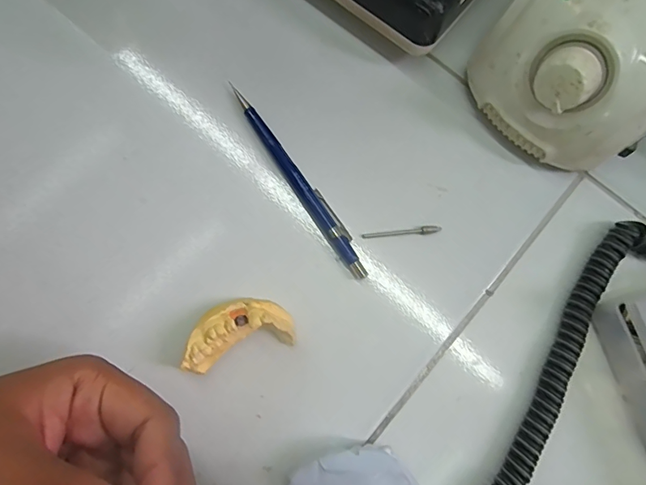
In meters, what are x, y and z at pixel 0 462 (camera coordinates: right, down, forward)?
(-0.101, 0.069, 0.135)

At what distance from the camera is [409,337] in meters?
0.237

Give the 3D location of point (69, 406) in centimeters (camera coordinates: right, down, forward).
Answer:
(-9.8, 6.3, 16.6)

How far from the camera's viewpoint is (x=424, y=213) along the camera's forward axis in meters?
0.251

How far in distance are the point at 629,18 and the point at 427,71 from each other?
104mm

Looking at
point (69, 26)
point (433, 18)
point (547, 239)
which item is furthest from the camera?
point (69, 26)

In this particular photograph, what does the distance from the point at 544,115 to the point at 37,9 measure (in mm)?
375

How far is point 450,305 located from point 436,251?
1.25 inches

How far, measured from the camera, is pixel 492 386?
0.757ft

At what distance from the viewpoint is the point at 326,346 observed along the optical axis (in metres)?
0.237

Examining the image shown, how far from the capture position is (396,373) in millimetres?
233

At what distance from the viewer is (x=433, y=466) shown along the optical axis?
0.734ft

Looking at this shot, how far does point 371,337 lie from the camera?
0.237m

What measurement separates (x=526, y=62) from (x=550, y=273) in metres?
0.117

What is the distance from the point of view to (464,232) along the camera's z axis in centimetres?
24.9

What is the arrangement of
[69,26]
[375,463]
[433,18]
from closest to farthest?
[375,463]
[433,18]
[69,26]

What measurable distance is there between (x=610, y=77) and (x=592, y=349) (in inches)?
5.74

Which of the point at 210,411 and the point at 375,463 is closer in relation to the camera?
the point at 375,463

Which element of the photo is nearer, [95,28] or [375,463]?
[375,463]

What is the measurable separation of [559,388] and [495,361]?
0.109 ft

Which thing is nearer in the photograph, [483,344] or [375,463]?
[375,463]

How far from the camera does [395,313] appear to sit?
23.9 centimetres

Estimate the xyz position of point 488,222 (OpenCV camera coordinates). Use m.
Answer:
(0.098, -0.012, 0.250)
